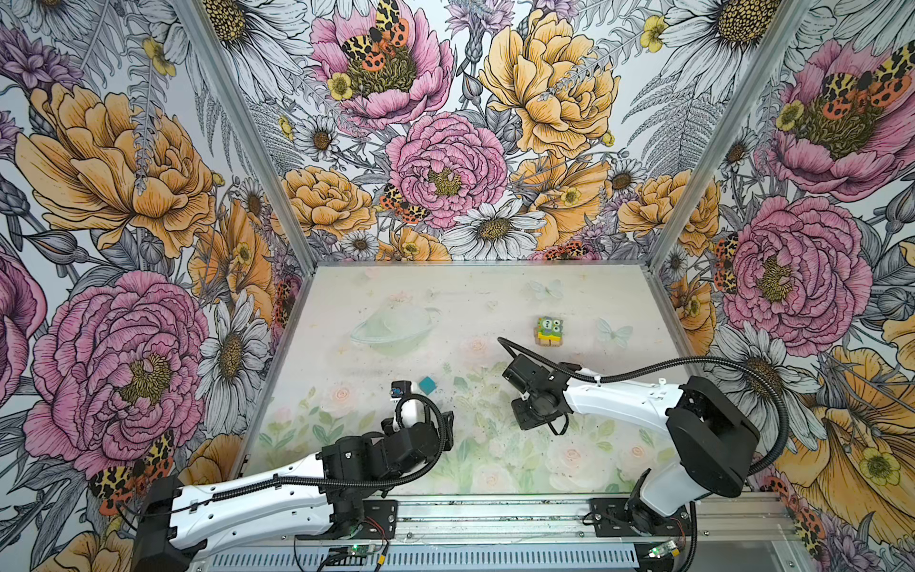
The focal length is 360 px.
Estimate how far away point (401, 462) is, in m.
0.564
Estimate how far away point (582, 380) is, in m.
0.591
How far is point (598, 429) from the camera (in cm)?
88.1
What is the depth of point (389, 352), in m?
1.019
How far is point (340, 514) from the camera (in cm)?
63.9
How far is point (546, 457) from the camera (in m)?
0.837
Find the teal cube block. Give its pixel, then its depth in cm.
(427, 384), 93.4 cm
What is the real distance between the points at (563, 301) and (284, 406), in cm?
83.8
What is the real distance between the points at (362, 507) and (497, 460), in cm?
31.1
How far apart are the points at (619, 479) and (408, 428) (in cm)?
53.7
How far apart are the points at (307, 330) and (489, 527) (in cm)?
72.2
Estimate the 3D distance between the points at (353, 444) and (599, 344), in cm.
73.6
